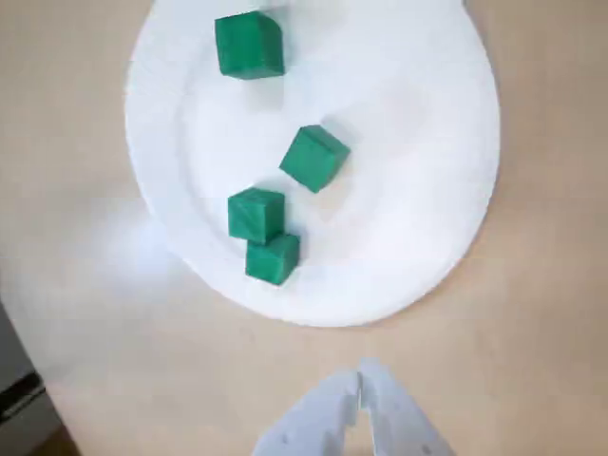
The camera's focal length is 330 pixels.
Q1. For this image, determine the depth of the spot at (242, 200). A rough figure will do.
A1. 187 mm

